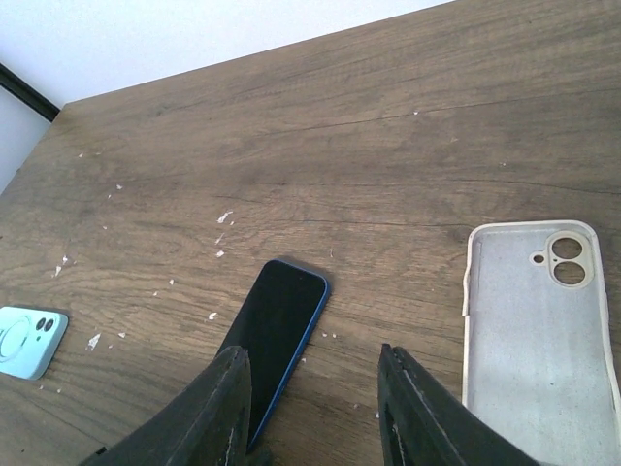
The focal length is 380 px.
In camera coordinates, the spot at (333,341) has a depth of 29.0 centimeters.
The spot at (355,82) has a depth from the camera of 43.0 centimeters.
The distance from the camera to the spot at (137,159) is 56.6 centimeters.
In camera coordinates, the spot at (74,149) has a depth of 69.3 centimeters.
The distance from the spot at (137,159) to the spot at (192,36) is 20.7 centimeters.
In this image, the depth of the spot at (488,47) is roughly 36.6 centimeters.
The spot at (80,168) sits 64.1 centimeters from the camera.
Going straight from the spot at (355,82) to the spot at (333,341) covers 29.3 centimeters.
